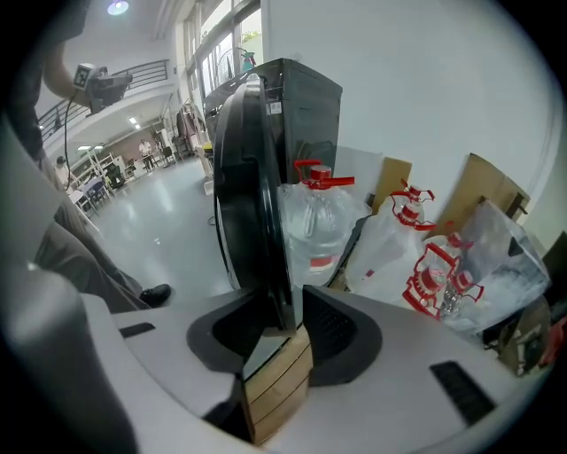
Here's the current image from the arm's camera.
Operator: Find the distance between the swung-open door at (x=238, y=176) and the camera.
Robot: roughly 8.6 centimeters
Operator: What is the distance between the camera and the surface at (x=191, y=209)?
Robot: roughly 123.2 centimeters
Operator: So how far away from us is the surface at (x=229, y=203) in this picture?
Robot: roughly 9.1 centimeters
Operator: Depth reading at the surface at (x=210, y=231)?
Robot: roughly 98.4 centimeters
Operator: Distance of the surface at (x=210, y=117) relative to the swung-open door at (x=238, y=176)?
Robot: roughly 81.0 centimeters
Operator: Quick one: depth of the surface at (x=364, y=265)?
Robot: roughly 56.3 centimeters
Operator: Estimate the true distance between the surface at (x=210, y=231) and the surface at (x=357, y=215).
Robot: roughly 102.2 centimeters
